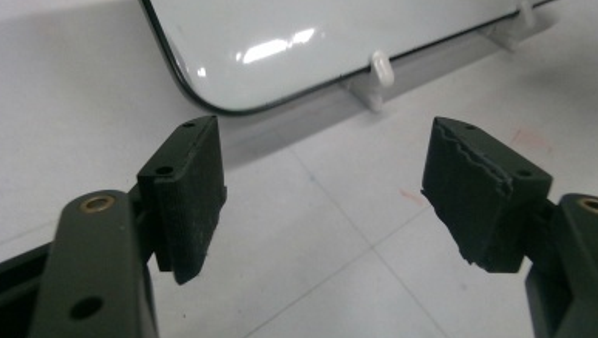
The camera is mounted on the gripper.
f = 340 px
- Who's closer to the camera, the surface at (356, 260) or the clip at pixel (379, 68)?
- the surface at (356, 260)
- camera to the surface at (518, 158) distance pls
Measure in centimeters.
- around 8.2 cm
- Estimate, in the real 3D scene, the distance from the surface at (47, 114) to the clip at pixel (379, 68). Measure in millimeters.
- around 194 mm
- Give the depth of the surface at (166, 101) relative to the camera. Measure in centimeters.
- around 20.9 cm
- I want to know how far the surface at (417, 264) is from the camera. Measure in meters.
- around 0.162 m
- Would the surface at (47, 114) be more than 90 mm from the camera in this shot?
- yes
